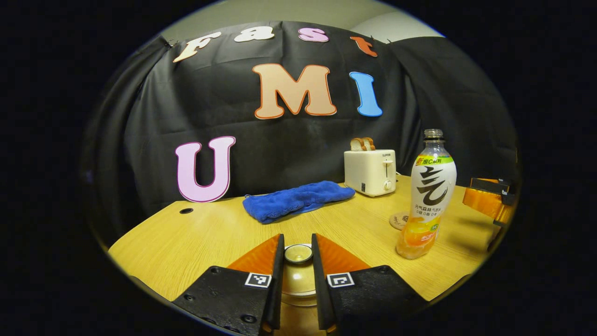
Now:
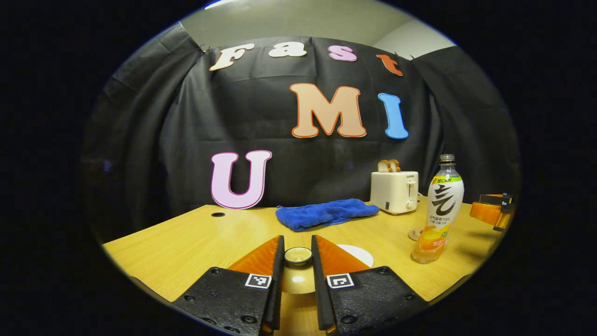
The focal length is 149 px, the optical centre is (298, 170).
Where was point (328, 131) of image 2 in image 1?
[295, 111]
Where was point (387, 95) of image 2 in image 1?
[359, 74]
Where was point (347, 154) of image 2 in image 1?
[317, 134]
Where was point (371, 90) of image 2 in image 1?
[342, 69]
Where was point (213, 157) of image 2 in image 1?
[177, 150]
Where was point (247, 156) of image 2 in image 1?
[210, 144]
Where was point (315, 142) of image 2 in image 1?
[281, 122]
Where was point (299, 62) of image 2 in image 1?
[265, 45]
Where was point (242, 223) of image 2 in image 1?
[210, 217]
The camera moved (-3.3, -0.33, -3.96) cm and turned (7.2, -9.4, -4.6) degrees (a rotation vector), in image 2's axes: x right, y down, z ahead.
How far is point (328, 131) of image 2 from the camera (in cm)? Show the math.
Same point in image 1: (295, 111)
Lens distortion: too large to triangulate
Depth by eye ≈ 63.0 cm
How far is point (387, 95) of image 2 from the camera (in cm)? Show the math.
Same point in image 1: (359, 74)
Lens distortion: too large to triangulate
Depth by eye ≈ 61.3 cm
